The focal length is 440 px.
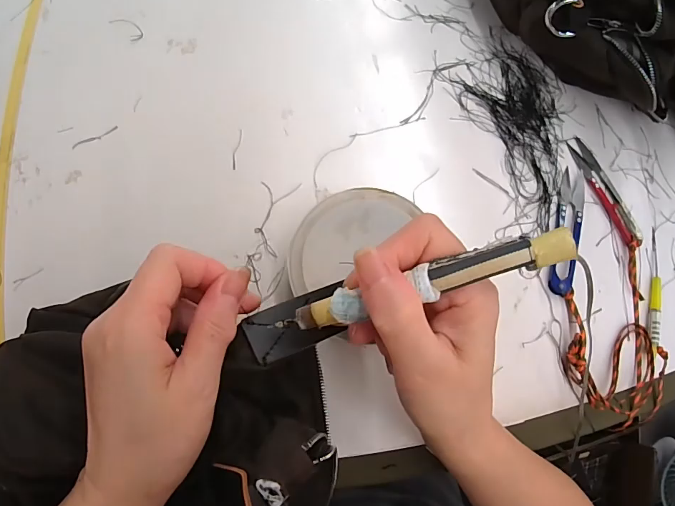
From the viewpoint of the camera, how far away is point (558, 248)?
0.17 m

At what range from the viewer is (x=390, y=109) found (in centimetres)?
31.8

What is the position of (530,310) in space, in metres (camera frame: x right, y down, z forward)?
(0.138, 0.039, 0.290)

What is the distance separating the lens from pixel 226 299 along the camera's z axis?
18.6cm

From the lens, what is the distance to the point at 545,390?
0.910ft

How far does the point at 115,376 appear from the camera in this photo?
0.15 meters

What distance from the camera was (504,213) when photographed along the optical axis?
306 millimetres

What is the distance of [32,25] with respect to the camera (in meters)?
0.32

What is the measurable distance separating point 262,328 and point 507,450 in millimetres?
149

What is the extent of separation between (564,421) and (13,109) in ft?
1.73

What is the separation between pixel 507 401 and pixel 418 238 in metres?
0.16

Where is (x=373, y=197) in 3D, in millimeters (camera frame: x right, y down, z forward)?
(22, -33, 263)

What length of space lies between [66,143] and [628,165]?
0.47 meters

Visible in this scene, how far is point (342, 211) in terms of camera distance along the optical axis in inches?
10.21

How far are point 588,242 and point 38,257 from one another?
1.386ft

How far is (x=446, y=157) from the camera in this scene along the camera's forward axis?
0.31 metres

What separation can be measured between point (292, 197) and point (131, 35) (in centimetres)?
21.5

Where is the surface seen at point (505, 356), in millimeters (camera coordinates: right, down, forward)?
(116, 69, 280)
